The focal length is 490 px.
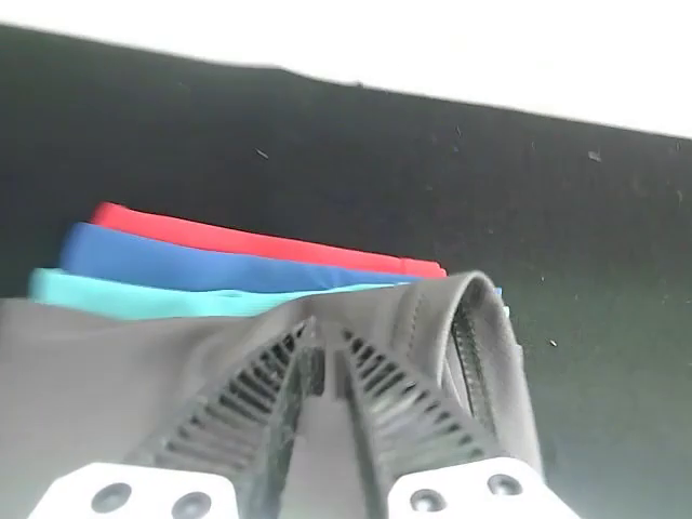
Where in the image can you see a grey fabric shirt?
(107,358)

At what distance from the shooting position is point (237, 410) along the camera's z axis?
0.09m

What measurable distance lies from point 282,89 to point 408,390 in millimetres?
233

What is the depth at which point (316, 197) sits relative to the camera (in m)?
0.27

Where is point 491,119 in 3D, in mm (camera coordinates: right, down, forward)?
(96, -85, 316)

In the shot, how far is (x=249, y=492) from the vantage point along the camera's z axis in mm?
72

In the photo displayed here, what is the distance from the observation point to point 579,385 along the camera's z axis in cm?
26.2

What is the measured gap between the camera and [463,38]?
1.085 feet

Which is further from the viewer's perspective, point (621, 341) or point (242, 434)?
point (621, 341)

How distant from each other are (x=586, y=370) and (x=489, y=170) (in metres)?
0.13

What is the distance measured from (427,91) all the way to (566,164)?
0.10 m

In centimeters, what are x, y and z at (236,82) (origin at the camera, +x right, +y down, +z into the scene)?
(-5.9, -9.6, 27.9)

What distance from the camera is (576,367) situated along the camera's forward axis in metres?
0.27

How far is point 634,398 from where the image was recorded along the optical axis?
0.875ft

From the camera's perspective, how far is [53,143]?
0.24 metres

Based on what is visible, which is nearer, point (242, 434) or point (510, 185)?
point (242, 434)

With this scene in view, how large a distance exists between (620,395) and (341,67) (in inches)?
9.65

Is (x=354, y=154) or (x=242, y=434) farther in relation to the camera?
(x=354, y=154)
